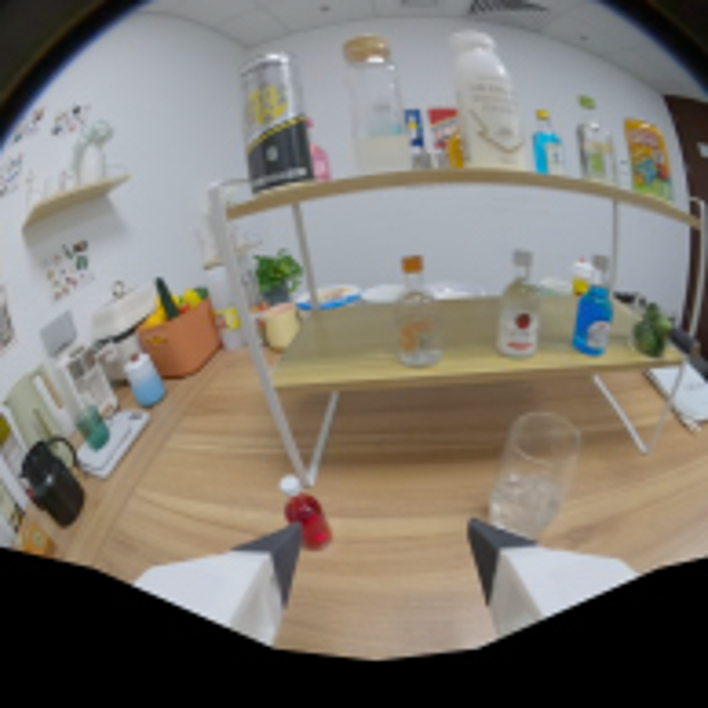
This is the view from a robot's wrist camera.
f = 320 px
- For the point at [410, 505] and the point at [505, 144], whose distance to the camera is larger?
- the point at [410, 505]
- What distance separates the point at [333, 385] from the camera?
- 29.0 cm
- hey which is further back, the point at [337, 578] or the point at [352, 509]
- the point at [352, 509]
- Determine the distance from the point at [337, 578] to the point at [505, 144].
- 41.2 cm
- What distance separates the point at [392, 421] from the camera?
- 46.5 cm
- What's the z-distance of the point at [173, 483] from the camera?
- 40.3 cm
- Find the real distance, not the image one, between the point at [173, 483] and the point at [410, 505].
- 35.3 cm
